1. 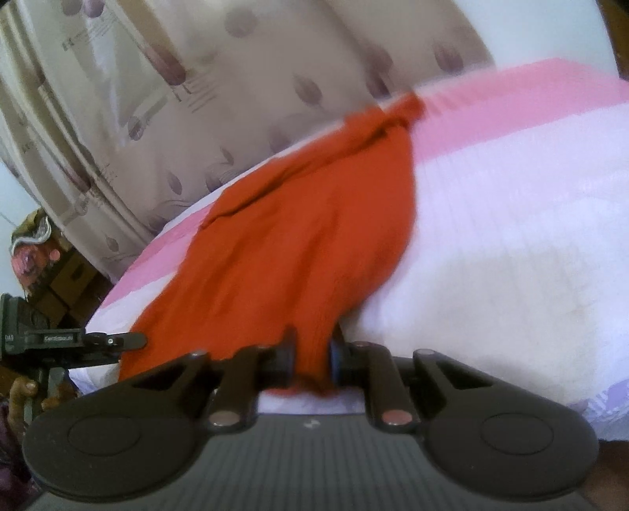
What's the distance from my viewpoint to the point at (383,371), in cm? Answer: 7.7 cm
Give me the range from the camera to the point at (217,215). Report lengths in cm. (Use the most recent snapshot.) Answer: 47.3 cm
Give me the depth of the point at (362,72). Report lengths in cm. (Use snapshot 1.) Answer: 50.5 cm
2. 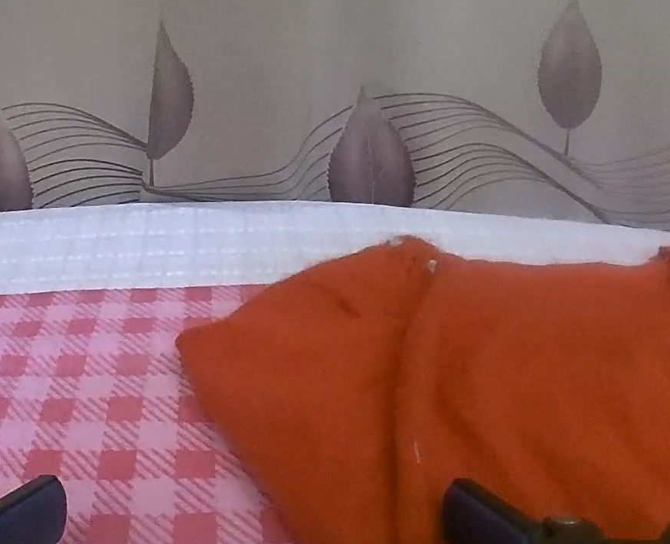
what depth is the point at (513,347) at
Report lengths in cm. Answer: 22.0 cm
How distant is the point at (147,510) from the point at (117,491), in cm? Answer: 1.2 cm
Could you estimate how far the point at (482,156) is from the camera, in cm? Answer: 36.6 cm
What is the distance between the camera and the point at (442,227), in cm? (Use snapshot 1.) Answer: 17.7 cm
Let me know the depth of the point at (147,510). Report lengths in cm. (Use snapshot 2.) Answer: 15.2 cm
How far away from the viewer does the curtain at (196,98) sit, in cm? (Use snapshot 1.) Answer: 57.0 cm
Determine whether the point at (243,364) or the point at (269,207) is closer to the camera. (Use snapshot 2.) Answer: the point at (243,364)
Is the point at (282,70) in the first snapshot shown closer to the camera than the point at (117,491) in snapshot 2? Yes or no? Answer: no
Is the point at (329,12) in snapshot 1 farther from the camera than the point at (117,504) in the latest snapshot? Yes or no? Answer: yes
